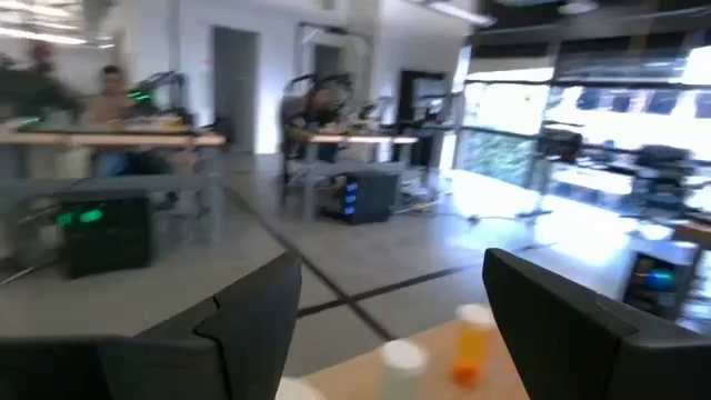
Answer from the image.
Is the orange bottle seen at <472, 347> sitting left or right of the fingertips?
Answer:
Right.
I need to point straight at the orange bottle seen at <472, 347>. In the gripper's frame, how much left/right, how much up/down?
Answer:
3.1 inches to the right and 5.7 inches down.
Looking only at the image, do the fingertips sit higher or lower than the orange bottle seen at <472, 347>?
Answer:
Higher.
